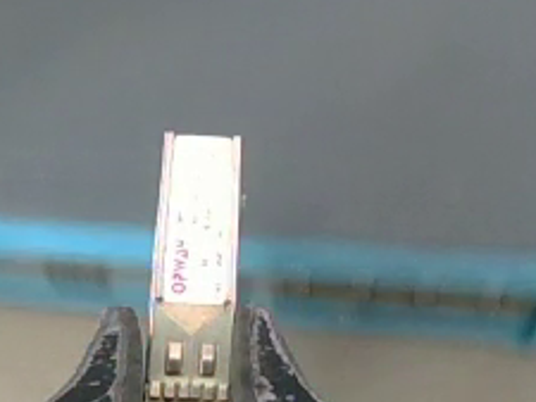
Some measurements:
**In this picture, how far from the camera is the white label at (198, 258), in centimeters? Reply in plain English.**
From the lens, the white label at (198, 258) is about 14.7 cm away.

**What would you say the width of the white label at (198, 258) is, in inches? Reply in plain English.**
The breadth of the white label at (198, 258) is about 0.5 in.

